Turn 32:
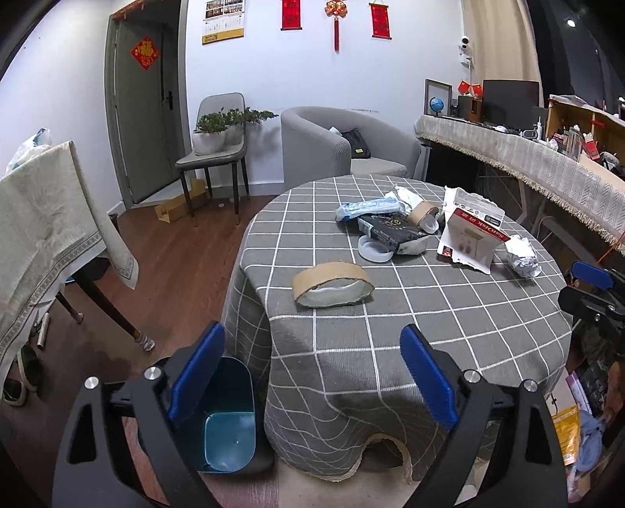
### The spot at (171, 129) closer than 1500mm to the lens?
no

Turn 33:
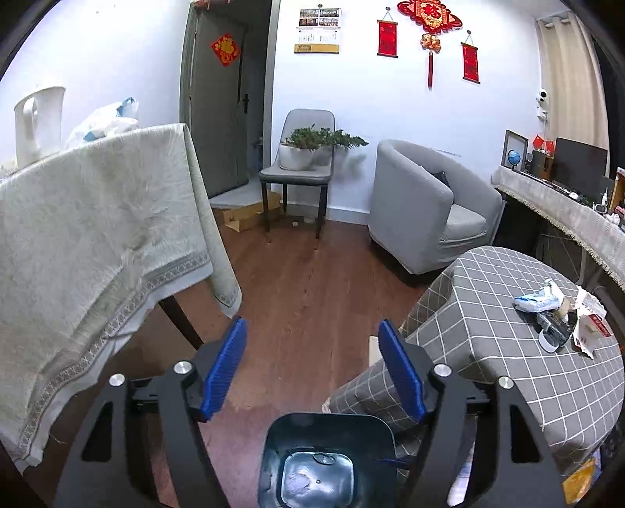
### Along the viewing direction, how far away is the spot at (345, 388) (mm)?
443mm

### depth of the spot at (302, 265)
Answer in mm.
1267mm

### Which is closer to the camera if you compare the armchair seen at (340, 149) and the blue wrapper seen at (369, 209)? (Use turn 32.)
the blue wrapper

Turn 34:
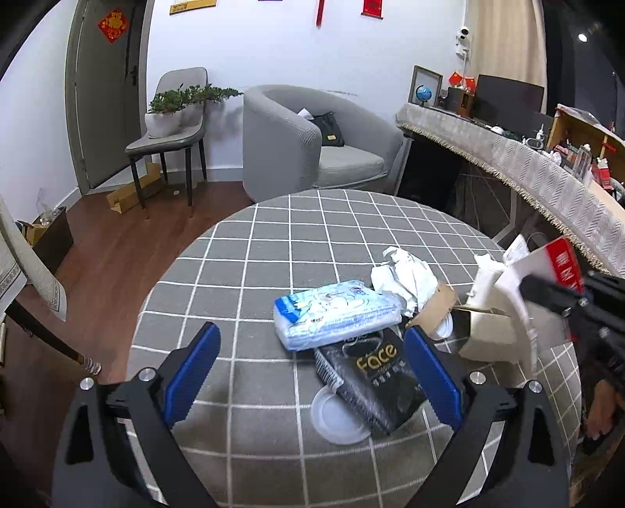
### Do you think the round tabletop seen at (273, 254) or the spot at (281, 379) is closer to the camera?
the spot at (281, 379)

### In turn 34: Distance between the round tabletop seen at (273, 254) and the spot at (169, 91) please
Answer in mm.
1251mm

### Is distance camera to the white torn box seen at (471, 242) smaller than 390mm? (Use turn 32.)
yes

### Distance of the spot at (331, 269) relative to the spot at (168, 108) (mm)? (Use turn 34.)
1199mm

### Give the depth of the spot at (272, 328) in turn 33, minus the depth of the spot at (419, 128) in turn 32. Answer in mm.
-554mm

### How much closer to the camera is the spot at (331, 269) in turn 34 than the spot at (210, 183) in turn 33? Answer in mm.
1972mm

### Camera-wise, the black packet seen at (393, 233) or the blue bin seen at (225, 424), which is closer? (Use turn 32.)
the black packet

